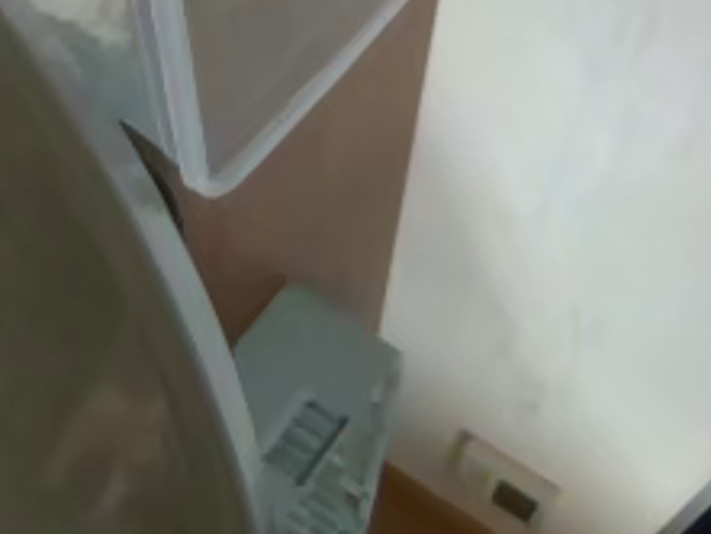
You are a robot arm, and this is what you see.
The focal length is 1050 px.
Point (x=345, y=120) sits 70.2 cm from the camera.
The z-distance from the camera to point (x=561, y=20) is 70.8 cm.
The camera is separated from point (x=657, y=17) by 66.3 cm.
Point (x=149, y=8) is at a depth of 24.1 cm.
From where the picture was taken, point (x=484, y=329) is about 103.6 cm away.
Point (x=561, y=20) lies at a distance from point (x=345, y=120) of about 16.0 cm.
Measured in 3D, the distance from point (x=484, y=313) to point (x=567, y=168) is 24.4 cm.
